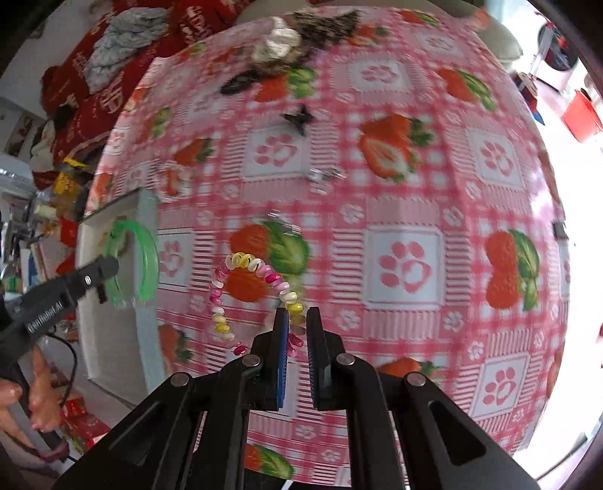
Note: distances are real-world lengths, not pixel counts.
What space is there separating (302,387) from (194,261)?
0.175 metres

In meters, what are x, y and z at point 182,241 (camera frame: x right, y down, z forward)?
(-0.134, -0.019, 0.252)

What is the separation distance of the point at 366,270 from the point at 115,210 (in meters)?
0.367

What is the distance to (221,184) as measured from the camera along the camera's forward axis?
248mm

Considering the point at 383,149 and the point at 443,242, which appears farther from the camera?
the point at 383,149

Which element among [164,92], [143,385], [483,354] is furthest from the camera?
[164,92]

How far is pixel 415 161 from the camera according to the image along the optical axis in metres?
0.194

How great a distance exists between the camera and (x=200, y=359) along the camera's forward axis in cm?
22.6

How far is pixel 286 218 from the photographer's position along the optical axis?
0.724 ft

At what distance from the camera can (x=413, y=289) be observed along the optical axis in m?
0.180

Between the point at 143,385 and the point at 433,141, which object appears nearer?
the point at 433,141

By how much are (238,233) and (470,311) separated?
240 millimetres

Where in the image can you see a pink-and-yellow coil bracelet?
(241, 261)

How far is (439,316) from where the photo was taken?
171mm

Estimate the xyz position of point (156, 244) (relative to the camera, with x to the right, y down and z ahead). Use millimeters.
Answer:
(-182, -16, 265)

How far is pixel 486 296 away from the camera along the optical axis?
0.522ft

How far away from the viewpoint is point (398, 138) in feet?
0.661

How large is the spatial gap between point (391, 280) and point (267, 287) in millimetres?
113
